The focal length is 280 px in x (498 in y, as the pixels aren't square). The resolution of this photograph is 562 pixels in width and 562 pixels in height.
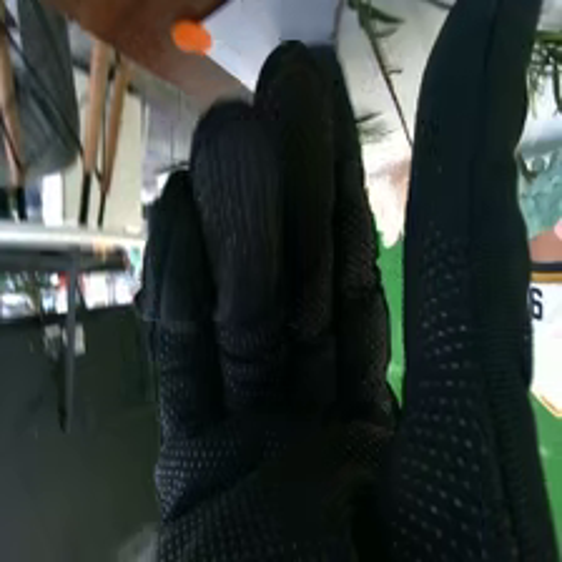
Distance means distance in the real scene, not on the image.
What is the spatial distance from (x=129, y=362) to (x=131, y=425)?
0.297 ft

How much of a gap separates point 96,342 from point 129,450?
173 mm

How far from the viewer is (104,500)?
665mm

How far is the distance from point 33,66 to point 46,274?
2.037 ft

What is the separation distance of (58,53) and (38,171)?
28.0 cm

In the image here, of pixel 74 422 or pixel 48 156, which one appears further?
pixel 48 156

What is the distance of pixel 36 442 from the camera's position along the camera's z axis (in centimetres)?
58.3

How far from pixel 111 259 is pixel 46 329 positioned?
0.517 ft

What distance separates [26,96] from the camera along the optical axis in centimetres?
92.7

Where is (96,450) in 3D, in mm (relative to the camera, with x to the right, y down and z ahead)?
(-440, 227, 661)

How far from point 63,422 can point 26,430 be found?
0.196 feet

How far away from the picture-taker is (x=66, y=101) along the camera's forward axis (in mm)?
1027

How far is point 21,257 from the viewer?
57.0cm

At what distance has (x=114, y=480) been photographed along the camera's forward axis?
68.3 centimetres

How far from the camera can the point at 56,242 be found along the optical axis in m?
0.536

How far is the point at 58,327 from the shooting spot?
0.622 m

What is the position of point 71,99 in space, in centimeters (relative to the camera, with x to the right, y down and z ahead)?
(-79.2, -37.7, 104.7)

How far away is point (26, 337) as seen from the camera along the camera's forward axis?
1.915 feet

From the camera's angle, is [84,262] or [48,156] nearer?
[84,262]

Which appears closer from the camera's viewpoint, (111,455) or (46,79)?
(111,455)

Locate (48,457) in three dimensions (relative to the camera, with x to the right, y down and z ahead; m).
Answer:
(-0.497, 0.213, 0.595)
